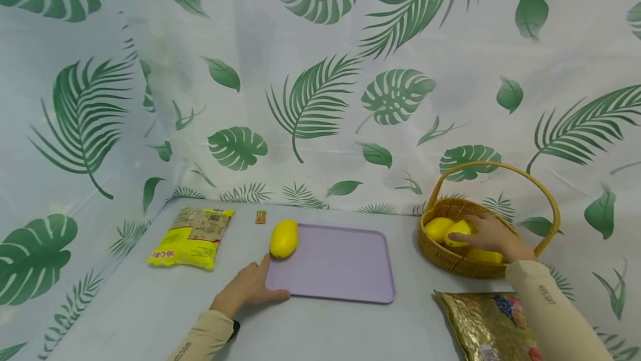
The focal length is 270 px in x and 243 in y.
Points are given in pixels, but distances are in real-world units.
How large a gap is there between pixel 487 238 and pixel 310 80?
0.50 meters

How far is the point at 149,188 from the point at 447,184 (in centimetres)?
79.6

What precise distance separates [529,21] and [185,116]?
0.69 metres

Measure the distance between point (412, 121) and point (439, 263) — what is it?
0.39m

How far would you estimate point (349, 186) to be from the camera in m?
0.75

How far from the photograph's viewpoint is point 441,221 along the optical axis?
0.72m

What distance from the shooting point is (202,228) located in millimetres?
668

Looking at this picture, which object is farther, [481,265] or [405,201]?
[405,201]

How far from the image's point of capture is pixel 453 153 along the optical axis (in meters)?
0.66

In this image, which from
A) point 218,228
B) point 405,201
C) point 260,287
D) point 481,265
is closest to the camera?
point 260,287

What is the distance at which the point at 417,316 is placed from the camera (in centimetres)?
57.5

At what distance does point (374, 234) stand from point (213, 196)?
0.48m

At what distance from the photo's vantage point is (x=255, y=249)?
27.20 inches

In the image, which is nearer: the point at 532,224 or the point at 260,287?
the point at 260,287

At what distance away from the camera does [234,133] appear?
0.65 metres

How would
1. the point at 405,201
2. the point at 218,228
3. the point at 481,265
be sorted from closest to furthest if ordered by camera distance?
1. the point at 481,265
2. the point at 218,228
3. the point at 405,201

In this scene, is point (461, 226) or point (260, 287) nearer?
point (260, 287)

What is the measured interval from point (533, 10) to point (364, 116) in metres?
0.33

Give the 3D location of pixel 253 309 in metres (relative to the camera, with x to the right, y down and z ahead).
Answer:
(-0.135, 0.289, 0.549)

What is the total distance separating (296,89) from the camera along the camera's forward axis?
553 millimetres

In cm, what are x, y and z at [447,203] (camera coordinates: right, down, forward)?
(38.2, 7.4, 80.2)

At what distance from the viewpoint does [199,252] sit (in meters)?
0.62

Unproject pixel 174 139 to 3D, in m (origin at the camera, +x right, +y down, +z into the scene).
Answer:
(-0.366, -0.113, 0.664)
